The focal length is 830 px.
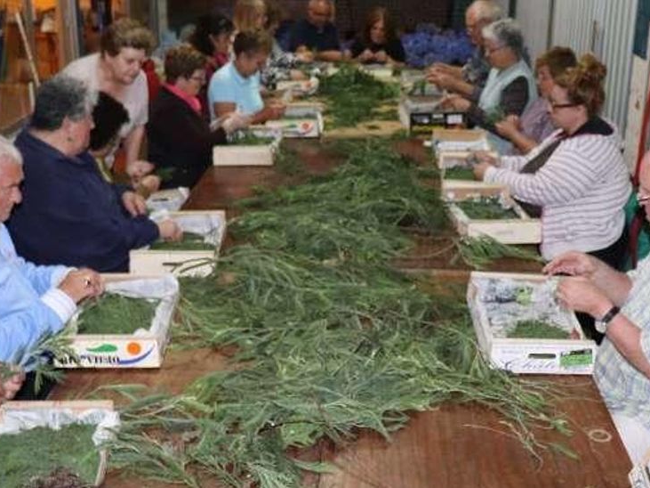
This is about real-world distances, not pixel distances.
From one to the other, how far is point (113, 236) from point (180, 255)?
1.23ft

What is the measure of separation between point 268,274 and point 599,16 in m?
4.56

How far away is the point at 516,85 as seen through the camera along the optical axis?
18.4ft

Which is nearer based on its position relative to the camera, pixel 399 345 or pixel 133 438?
pixel 133 438

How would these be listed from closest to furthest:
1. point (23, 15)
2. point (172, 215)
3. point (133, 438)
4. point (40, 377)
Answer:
1. point (133, 438)
2. point (40, 377)
3. point (172, 215)
4. point (23, 15)

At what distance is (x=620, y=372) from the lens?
9.17ft

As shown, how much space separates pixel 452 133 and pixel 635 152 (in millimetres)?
1204

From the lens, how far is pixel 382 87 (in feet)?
25.8

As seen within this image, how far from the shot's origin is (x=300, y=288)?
3.17 meters

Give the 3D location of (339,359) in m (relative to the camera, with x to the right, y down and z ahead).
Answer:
(0.05, 0.37, 2.63)

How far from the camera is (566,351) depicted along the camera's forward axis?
263cm

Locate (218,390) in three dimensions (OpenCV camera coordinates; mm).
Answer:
(-322, 442, 2505)

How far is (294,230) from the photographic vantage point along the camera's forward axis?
378cm

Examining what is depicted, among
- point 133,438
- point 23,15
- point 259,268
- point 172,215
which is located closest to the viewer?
point 133,438

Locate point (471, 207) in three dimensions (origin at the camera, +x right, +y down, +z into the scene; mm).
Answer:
(740, -186, 4180)

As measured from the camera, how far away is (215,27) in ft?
22.6

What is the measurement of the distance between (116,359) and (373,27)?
817 cm

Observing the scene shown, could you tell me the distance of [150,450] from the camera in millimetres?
2209

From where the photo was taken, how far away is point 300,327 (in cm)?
286

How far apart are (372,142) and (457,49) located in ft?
15.8

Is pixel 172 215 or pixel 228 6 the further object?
pixel 228 6

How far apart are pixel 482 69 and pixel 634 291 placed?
4711 mm
